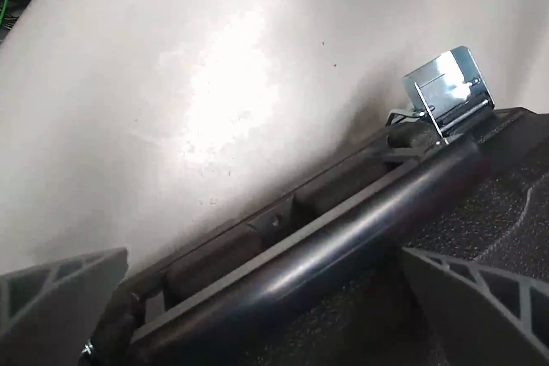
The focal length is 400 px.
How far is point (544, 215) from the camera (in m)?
0.12
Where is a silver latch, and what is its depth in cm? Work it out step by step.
Position in the image: (446, 88)
Endpoints: (426, 63), (462, 124)
Size in the image = sqrt((462 - 426)^2 + (124 - 63)^2) = 71 px
True size ≈ 3.1 cm
Distance from the camera = focal length * true size / size in the image = 400 * 3.1 / 71 = 17.5 cm
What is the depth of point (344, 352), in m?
0.11
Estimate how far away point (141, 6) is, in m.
0.20
